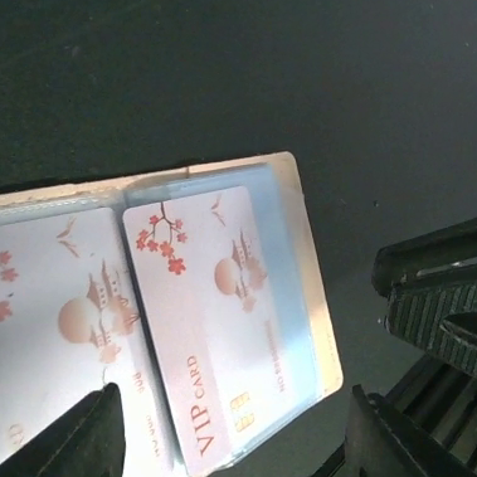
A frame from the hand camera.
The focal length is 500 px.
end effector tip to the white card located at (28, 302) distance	2.6 in
